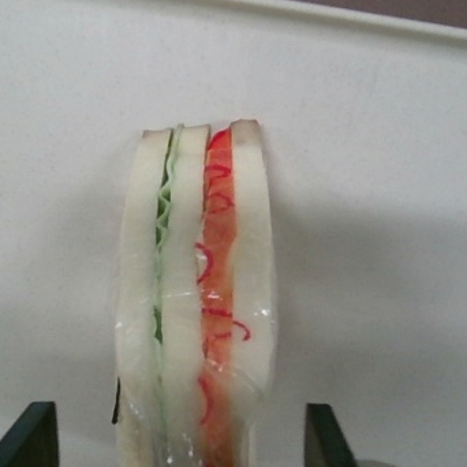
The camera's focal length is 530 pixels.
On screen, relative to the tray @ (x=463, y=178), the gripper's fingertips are lower.
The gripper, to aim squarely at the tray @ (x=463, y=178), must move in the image up.
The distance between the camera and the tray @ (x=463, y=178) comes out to 8.3 in.
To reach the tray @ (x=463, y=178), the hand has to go right.
